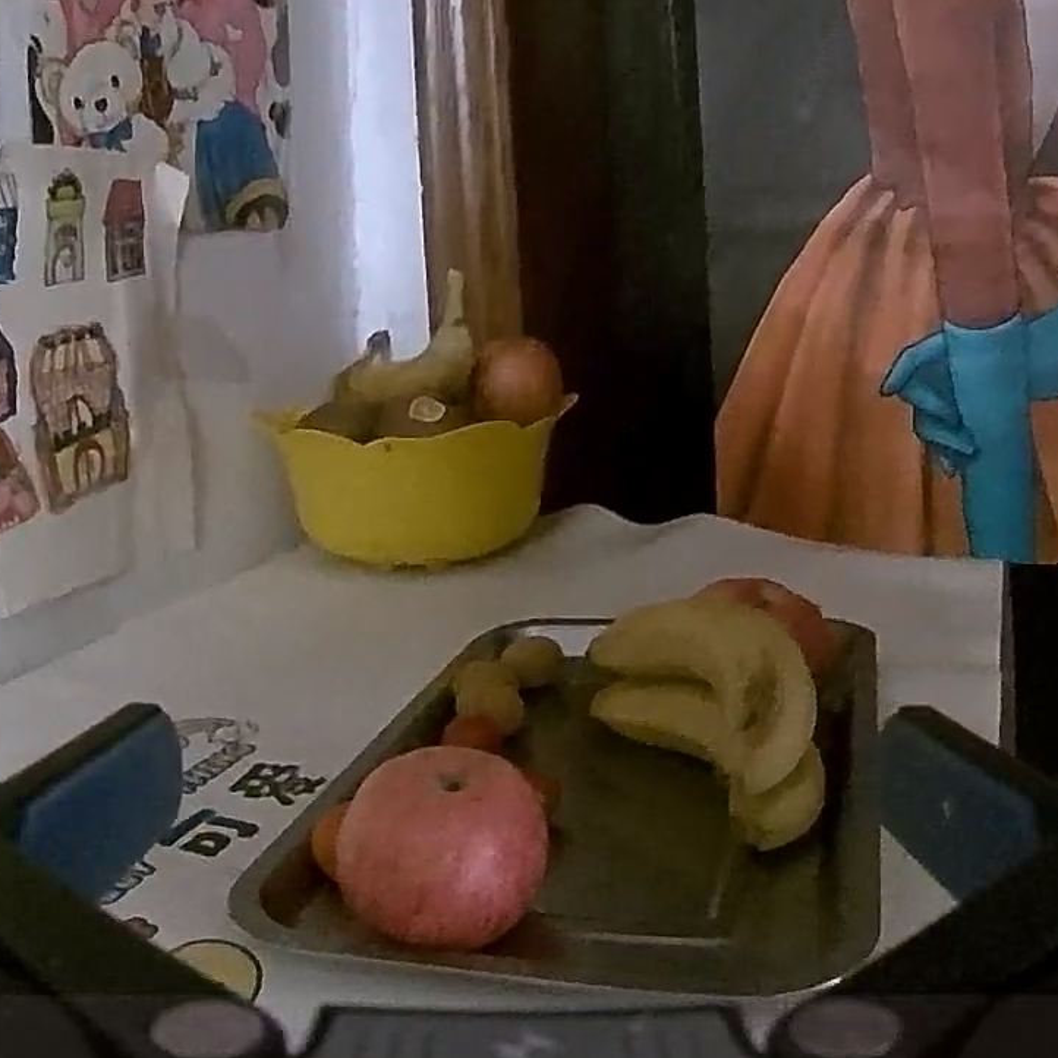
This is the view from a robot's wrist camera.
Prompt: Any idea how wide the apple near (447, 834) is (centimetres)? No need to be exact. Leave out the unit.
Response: 6

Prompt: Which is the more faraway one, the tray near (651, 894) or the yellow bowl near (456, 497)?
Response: yellow bowl

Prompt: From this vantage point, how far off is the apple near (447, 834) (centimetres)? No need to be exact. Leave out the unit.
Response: 31

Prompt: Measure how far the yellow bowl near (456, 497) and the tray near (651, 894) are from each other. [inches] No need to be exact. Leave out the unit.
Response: 15

